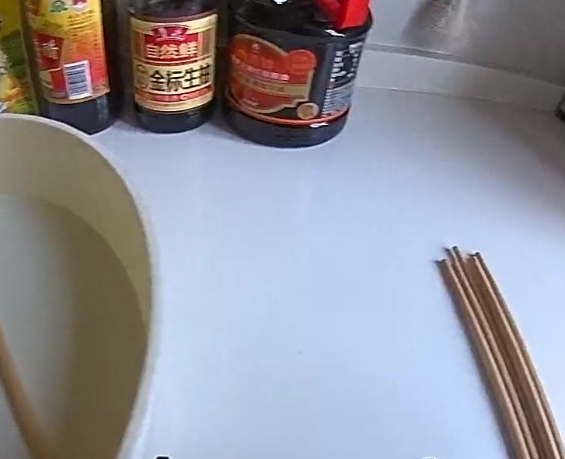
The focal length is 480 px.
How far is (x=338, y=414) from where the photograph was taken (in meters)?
0.23

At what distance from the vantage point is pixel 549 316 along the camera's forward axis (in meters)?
0.29

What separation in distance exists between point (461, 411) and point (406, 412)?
1.34 inches

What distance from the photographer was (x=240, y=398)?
0.746 feet

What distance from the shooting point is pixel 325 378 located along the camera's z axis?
240mm

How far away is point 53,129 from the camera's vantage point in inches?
9.16

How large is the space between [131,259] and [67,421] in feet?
0.28

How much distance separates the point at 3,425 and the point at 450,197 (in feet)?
1.08

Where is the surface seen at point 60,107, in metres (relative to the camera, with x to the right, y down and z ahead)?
(-0.166, -0.101, 0.328)

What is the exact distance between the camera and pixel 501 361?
25.4cm

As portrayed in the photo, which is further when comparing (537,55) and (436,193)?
(537,55)

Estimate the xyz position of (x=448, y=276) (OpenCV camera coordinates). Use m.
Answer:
(0.108, 0.028, 0.296)

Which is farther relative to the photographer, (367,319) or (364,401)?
(367,319)

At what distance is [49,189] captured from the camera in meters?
0.26

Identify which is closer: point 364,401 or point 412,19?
point 364,401

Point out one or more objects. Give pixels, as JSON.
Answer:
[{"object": "big white bowl", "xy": [141, 260]}]

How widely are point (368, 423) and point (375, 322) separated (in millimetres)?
62

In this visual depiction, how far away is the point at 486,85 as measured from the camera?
0.46m
